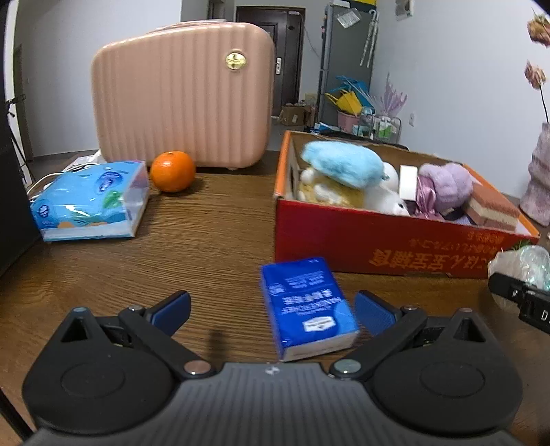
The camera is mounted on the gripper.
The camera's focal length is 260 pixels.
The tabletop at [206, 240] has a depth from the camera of 26.0 centimeters.
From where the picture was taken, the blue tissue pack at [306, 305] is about 16.7 centimeters away.
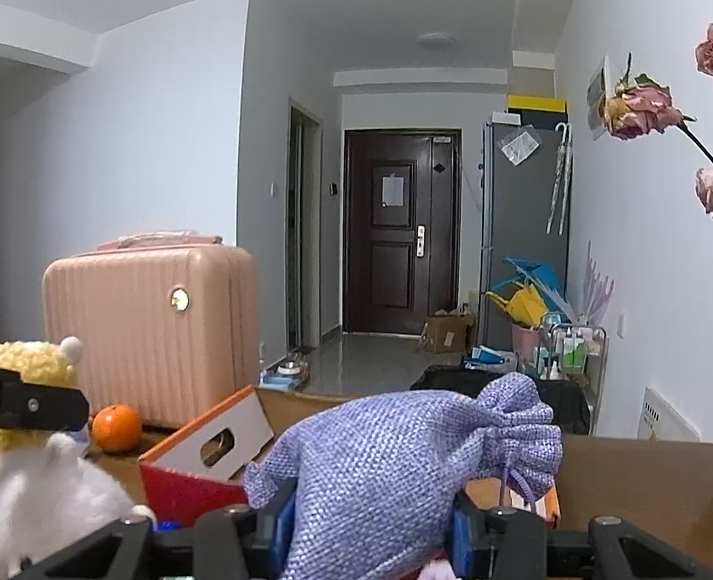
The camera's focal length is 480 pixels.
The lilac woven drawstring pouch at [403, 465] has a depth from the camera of 10.9 centimeters.
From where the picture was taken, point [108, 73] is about 293.9 centimeters away.
